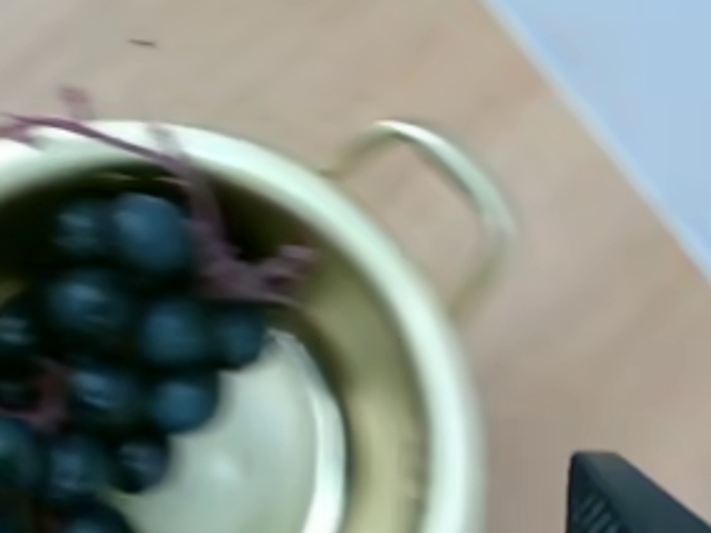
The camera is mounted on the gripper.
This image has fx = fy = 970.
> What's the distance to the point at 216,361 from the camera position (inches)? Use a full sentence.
The range from the camera to the point at 216,361 is 9.7in.
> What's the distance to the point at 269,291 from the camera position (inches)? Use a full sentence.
The range from the camera to the point at 269,291 is 10.2in.
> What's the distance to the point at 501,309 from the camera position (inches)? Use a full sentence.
The range from the camera to the point at 501,309 is 13.7in.
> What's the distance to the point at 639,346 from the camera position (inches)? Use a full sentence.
The range from the camera to the point at 639,346 is 14.1in.
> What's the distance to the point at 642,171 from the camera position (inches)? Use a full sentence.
The range from the camera to the point at 642,171 is 14.0in.
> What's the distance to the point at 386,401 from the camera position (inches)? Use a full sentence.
The range from the camera to the point at 386,401 is 10.0in.
